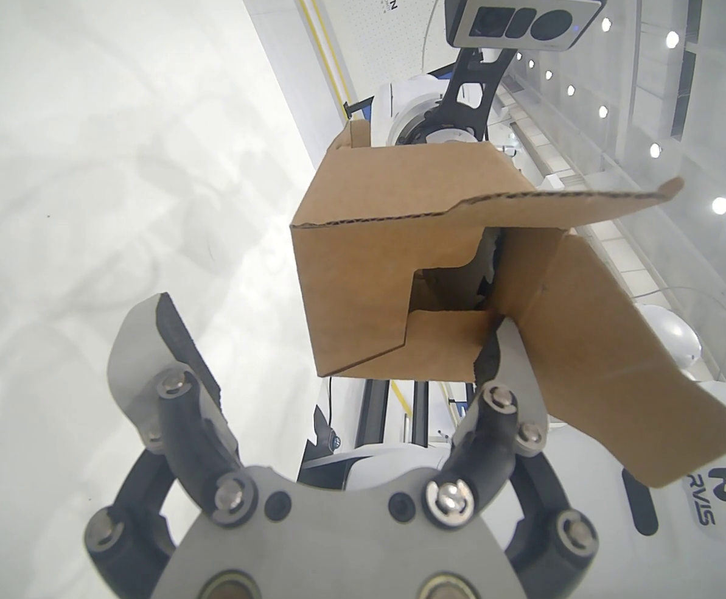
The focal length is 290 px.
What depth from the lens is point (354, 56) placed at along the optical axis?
2.340 metres

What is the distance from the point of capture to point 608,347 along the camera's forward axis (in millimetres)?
82

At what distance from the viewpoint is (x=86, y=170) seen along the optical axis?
0.194 m

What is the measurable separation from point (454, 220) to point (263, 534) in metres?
0.084

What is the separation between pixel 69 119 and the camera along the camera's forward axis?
7.21 inches

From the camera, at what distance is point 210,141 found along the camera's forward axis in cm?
31.7

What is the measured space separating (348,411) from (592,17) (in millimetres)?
1983

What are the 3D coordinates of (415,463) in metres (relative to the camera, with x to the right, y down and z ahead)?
(0.091, 0.284, 0.502)

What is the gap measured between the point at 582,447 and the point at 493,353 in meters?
0.383

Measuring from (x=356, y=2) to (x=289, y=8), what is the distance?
1.756 feet

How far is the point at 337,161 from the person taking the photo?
12.9 centimetres

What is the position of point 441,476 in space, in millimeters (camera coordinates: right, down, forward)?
(16, 37, 60)

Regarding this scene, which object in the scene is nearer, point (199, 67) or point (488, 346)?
point (488, 346)

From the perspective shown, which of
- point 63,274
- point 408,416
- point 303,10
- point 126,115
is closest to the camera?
point 63,274

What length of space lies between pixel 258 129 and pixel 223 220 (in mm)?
175

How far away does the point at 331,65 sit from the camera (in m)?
2.380

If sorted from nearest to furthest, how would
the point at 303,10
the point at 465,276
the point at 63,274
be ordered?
the point at 465,276 → the point at 63,274 → the point at 303,10

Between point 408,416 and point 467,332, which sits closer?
point 467,332

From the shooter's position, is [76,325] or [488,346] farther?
[76,325]

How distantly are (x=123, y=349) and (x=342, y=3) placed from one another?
9.997 ft

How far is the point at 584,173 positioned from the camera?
491.2 cm

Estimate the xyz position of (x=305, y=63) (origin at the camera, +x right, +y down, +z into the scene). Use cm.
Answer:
(-41.5, -171.9, 203.5)

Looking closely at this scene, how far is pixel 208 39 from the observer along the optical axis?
0.325 metres
